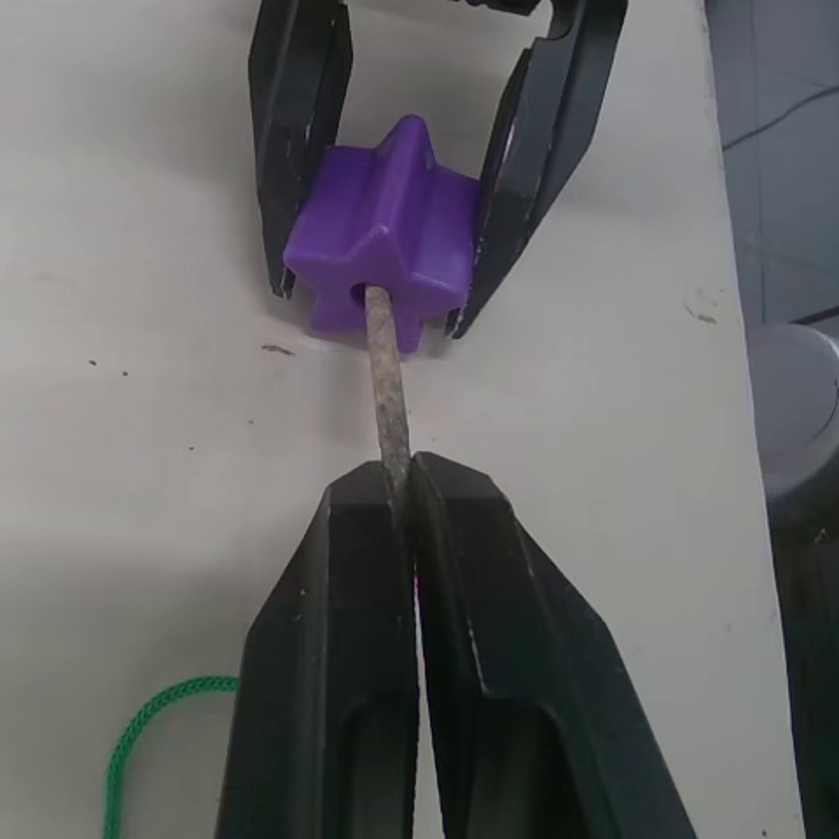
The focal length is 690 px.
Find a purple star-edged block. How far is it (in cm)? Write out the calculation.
Position in the image: (387, 217)
Endpoints: (303, 207), (472, 249)
Size in the image = √((472 − 303)² + (249 − 207)²) = 174 px
Physical size ≈ 3.0 cm
Depth = focal length × physical size / size in the image = 690 × 3.0 / 174 = 11.9 cm
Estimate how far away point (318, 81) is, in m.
0.116
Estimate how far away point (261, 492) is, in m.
0.120
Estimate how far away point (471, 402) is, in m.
0.134
